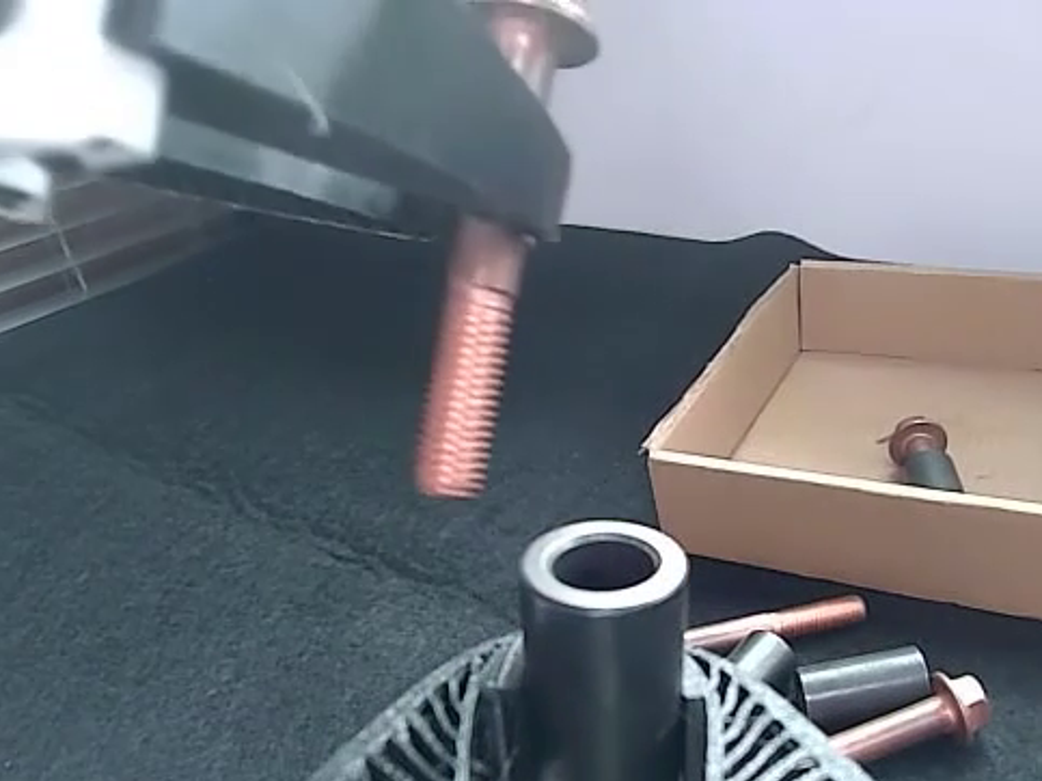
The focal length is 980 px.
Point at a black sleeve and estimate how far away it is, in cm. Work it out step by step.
Pixel: (602, 637)
Edges: (523, 684), (680, 684)
Span in pixels = 680 - 523 = 157 px
Actual span ≈ 1.9 cm
Depth = focal length * actual span / span in pixels = 980 * 1.9 / 157 = 11.9 cm
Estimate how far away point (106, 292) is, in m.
0.654
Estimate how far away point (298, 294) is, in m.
0.594
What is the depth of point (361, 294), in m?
0.582
